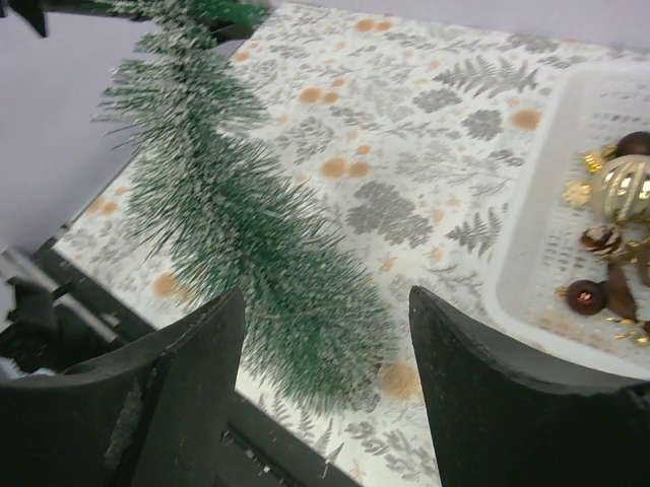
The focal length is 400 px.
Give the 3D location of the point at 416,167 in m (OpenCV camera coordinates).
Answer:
(0.127, -0.115, 0.574)

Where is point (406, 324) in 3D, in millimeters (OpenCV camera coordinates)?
(91, 90, 467)

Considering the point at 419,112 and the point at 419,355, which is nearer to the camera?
the point at 419,355

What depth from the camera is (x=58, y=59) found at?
654 millimetres

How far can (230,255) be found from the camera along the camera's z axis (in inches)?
10.08

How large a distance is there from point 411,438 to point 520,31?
0.65m

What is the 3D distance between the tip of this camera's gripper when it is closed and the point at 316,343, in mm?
193

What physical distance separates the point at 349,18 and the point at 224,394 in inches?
33.28

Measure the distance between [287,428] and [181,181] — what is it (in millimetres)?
330

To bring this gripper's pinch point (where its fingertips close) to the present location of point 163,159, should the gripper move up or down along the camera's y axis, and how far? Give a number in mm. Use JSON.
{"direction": "up", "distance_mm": 66}

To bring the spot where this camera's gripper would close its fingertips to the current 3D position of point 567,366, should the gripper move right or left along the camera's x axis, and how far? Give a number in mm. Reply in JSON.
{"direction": "right", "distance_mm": 47}

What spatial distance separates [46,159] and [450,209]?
2.274 ft

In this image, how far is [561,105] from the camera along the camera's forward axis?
17.55 inches

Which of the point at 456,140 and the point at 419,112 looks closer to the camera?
the point at 456,140

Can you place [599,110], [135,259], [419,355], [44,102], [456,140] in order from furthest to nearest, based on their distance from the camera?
1. [44,102]
2. [135,259]
3. [456,140]
4. [599,110]
5. [419,355]

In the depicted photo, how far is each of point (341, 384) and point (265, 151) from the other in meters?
0.42

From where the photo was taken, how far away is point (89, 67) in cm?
69.7

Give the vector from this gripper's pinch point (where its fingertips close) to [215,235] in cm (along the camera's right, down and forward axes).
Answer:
(-6.7, -2.7, 9.4)

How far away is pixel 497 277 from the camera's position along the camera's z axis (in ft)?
1.18

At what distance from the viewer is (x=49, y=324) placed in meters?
0.46

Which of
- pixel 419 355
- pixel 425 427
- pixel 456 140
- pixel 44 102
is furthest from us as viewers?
pixel 44 102

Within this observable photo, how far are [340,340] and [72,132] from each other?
0.67 meters

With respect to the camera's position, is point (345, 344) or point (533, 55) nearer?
point (345, 344)

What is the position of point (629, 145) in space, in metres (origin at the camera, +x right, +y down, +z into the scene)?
(0.350, -0.119, 0.458)

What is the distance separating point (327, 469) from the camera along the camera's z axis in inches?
16.36

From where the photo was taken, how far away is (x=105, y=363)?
0.08 metres

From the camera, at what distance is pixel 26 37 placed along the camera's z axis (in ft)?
2.00
